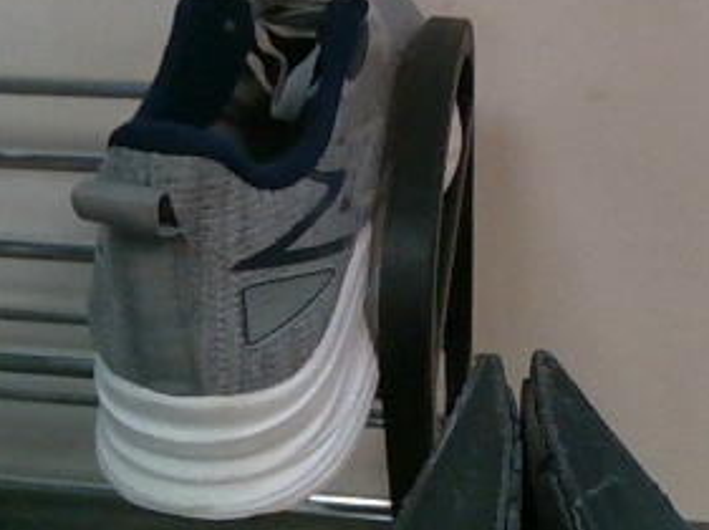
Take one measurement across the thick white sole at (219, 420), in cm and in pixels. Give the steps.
Actual size ≈ 8.8 cm
Edges: (107, 476), (372, 345)
Apparent size = √((372 - 107)² + (476 - 345)²) = 296 px
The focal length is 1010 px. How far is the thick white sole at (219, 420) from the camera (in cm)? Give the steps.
Depth = focal length · actual size / apparent size = 1010 · 8.8 / 296 = 30.0 cm
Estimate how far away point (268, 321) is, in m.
0.271
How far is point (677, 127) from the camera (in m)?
0.528
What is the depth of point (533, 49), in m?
0.508
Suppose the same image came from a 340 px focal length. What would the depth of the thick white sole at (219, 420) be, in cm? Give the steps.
Depth = focal length · actual size / apparent size = 340 · 8.8 / 296 = 10.1 cm
